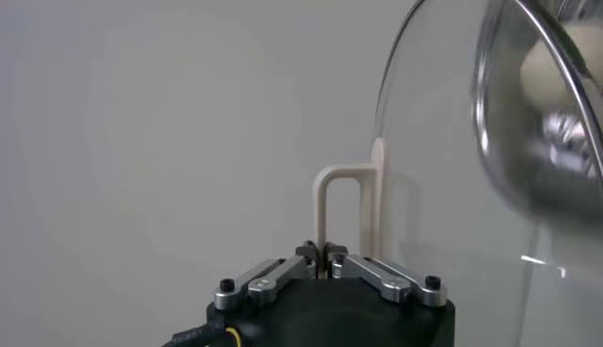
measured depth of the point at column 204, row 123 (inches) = 21.1
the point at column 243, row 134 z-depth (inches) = 20.8
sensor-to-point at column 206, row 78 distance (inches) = 20.8
